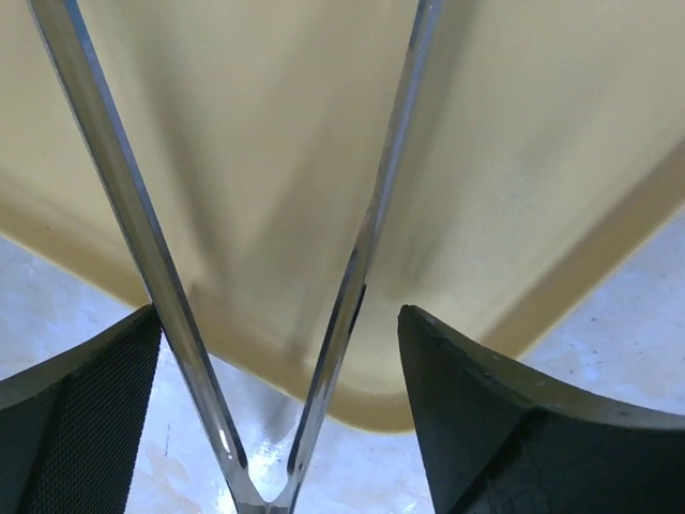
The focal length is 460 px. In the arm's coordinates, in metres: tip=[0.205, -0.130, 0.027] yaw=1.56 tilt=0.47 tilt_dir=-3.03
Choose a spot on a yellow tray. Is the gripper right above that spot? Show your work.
Yellow tray: at (565, 144)
Going straight down, the gripper lands at: (281, 295)
Error right in the image ≈ 0.082 m
Error up in the image ≈ 0.055 m
Image right, in the arm's axes = (cos(yaw), sin(yaw)) = (cos(1.56), sin(1.56)) = (0.011, 1.000)
Image up, in the arm's axes = (-sin(yaw), cos(yaw)) = (-1.000, 0.011)
Move = error right * image right + error up * image up = 0.082 * (0.011, 1.000) + 0.055 * (-1.000, 0.011) = (-0.054, 0.083) m
Target = tip + move = (0.205, -0.130) + (-0.054, 0.083) = (0.151, -0.047) m
Length of the move = sqrt((-0.054)^2 + 0.083^2) = 0.099 m
Lined up (within 0.02 m)? 0.099 >= 0.02, so no
